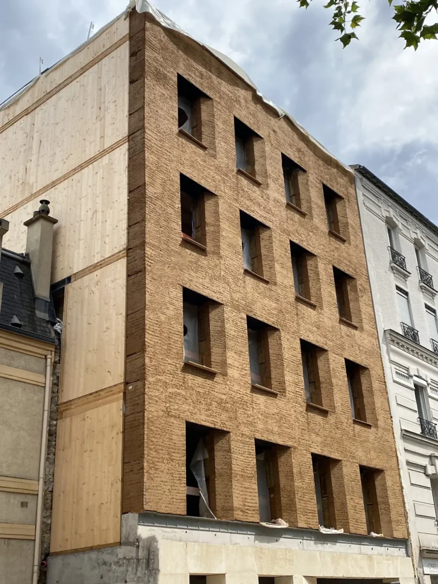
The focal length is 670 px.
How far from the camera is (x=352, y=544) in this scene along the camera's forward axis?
1928cm

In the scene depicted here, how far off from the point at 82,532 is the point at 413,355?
51.9 feet

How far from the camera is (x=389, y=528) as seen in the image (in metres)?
20.9

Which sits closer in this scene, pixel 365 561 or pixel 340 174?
pixel 365 561

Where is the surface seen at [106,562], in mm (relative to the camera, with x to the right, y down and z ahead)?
(-2358, 5654, 14086)

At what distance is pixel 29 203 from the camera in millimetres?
20922

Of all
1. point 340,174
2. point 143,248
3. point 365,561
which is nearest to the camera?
point 143,248

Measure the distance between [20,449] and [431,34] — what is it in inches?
480

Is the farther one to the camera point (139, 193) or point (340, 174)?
point (340, 174)

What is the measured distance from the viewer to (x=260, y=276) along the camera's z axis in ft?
65.6

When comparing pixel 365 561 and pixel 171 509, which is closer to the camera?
pixel 171 509

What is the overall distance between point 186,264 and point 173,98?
520 centimetres

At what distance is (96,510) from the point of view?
48.3 feet

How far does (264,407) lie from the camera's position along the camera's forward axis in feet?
59.6

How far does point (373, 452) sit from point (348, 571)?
4.18 m

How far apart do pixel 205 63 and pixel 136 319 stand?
9.64m

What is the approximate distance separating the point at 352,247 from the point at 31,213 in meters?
11.9

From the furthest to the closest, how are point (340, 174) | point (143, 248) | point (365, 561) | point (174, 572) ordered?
point (340, 174) > point (365, 561) > point (143, 248) > point (174, 572)

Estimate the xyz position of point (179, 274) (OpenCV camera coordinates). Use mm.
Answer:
(-1015, -446, 17234)

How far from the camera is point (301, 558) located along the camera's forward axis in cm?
1734

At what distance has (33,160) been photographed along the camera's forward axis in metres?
21.6

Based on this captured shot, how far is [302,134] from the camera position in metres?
24.9

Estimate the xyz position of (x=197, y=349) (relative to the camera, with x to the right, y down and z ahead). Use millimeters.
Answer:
(-581, 1531, 17797)
